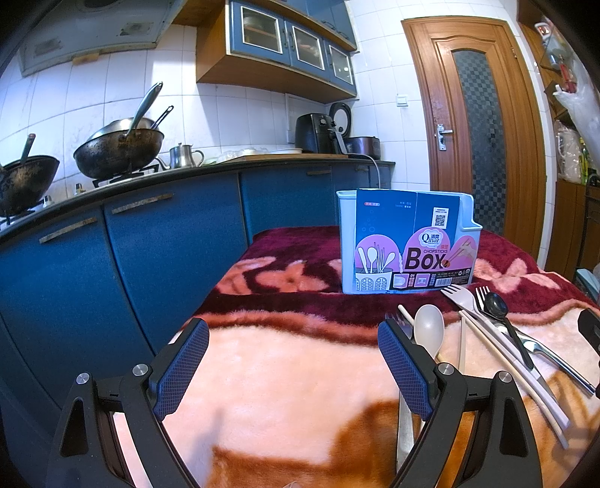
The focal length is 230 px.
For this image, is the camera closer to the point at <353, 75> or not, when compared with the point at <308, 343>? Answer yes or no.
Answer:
No.
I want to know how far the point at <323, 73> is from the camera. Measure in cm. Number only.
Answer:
106.3
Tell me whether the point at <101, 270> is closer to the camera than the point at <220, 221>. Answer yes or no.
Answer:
Yes.
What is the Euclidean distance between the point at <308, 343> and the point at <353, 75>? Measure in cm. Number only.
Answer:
187.0
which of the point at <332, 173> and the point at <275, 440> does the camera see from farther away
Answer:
point at <332, 173>
